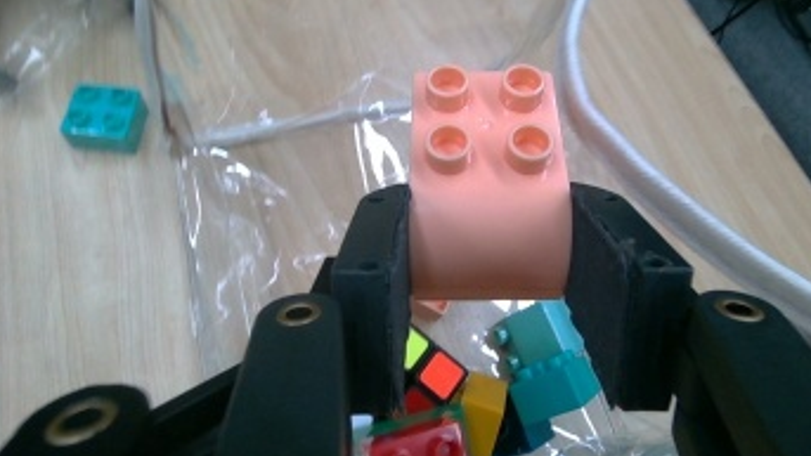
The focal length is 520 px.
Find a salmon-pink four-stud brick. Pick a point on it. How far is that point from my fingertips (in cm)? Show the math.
Where the fingertips would meet: pixel (487, 219), depth ≈ 11.2 cm
Salmon-pink four-stud brick: pixel (490, 216), depth ≈ 8.5 cm
Ahead = object depth - fingertip depth = 8.5 - 11.2 = -2.7 cm
Right of the fingertips ≈ -0.2 cm
Down from the fingertips ≈ -0.2 cm
Total distance = √(ahead² + right² + down²) = √((-2.7)² + (-0.2)² + (-0.2)²) = 2.7 cm
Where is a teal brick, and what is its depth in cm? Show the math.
Pixel: (107, 109)
Edges: (101, 147), (108, 86)
Span in pixels = √((108 - 101)² + (147 - 86)²) = 61 px
Physical span ≈ 3.4 cm
Distance from the camera = focal length · physical span / span in pixels = 520 · 3.4 / 61 = 29.0 cm
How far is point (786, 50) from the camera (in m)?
1.463
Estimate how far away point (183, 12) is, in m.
0.333
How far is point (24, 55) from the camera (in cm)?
29.7
